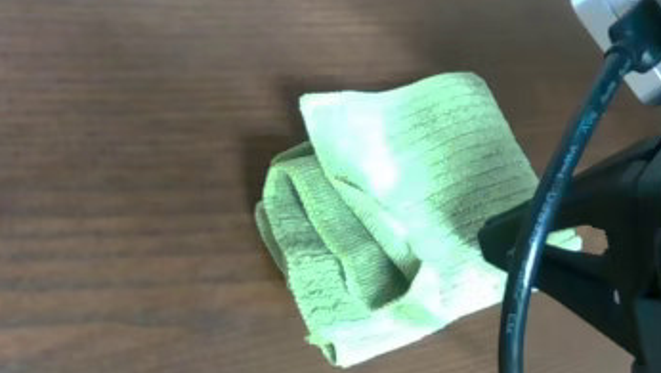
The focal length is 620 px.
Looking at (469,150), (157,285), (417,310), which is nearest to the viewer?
(417,310)

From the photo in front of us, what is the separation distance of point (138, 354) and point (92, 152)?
0.097 m

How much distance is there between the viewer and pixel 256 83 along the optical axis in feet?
1.119

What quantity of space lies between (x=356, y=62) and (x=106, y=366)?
210mm

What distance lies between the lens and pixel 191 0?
0.349m

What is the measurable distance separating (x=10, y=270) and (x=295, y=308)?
12.4 cm

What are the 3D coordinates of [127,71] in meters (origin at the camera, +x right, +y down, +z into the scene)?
(-0.100, -0.056, 0.321)

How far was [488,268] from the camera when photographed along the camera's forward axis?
28.1 cm

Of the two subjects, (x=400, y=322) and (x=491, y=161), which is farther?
(x=491, y=161)

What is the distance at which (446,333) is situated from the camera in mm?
319

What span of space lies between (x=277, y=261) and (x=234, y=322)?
35mm

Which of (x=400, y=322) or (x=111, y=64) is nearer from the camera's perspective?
(x=400, y=322)

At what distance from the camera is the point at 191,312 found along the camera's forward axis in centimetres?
28.6

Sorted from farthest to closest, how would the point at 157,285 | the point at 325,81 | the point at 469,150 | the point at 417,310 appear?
the point at 325,81 > the point at 469,150 > the point at 157,285 > the point at 417,310

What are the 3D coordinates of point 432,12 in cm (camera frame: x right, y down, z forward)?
(6.6, -11.0, 40.0)

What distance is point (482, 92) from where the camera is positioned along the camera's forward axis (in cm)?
33.7

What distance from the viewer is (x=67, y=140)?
0.983 feet

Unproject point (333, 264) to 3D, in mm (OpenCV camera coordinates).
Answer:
(2, 34, 266)

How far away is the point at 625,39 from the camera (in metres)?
0.160

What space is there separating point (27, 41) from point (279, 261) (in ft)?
0.522

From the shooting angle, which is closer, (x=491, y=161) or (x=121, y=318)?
(x=121, y=318)

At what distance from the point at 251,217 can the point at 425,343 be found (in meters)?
0.109

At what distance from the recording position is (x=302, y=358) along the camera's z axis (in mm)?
292
